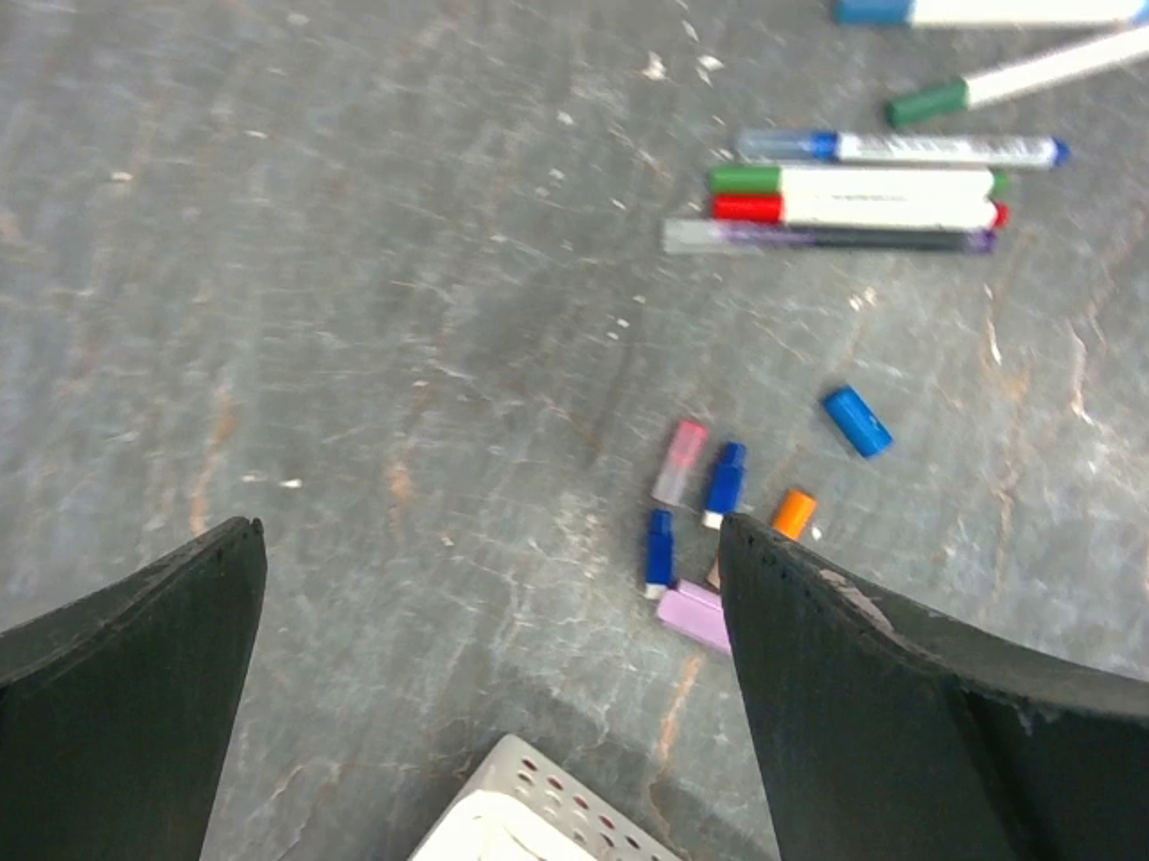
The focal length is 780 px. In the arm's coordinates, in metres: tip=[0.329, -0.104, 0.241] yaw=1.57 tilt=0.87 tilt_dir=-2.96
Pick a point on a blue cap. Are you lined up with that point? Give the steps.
Blue cap: at (869, 438)
Where the gripper would land if it went straight down: (591, 456)
Offset right in the picture: about 0.122 m
Offset up in the picture: about 0.009 m
Picture right, in the arm's axes = (cos(yaw), sin(yaw)) = (cos(1.57), sin(1.57)) = (0.001, 1.000)
Picture up, in the arm's axes = (-sin(yaw), cos(yaw)) = (-1.000, 0.001)
Move = offset right * picture right + offset up * picture up = 0.122 * (0.001, 1.000) + 0.009 * (-1.000, 0.001) = (-0.009, 0.122) m
New position = tip + move = (0.329, -0.104) + (-0.009, 0.122) = (0.320, 0.018) m
Distance to move = sqrt((-0.009)^2 + 0.122^2) = 0.122 m
Lined up (within 0.02 m)? 0.122 >= 0.02, so no
